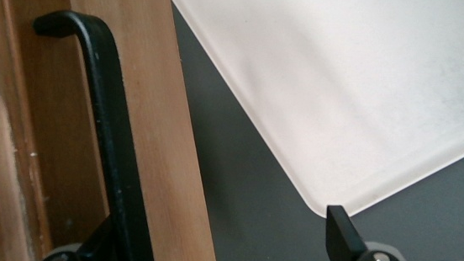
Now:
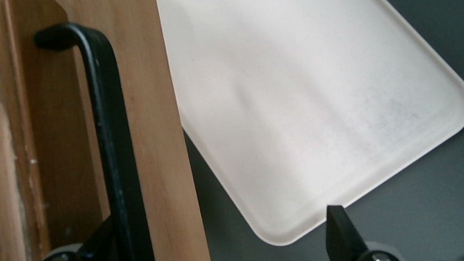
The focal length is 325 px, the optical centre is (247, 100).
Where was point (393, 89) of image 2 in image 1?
out of view
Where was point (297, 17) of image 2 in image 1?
out of view
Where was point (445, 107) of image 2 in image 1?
out of view
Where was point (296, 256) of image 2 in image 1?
hidden
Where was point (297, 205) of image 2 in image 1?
[354, 179]
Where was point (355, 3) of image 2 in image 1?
out of view
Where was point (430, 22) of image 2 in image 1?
out of view
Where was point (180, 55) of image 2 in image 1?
[232, 16]
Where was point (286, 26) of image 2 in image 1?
out of view
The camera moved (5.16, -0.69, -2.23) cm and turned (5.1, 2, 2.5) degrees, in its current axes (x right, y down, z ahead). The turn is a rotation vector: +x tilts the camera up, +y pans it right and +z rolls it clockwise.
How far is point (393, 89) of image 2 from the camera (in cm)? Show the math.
In image 1: out of view, so can't triangulate
Depth by eye ~ 33.2 cm
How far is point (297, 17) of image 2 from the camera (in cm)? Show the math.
In image 1: out of view, so can't triangulate
Depth by eye ~ 36.7 cm
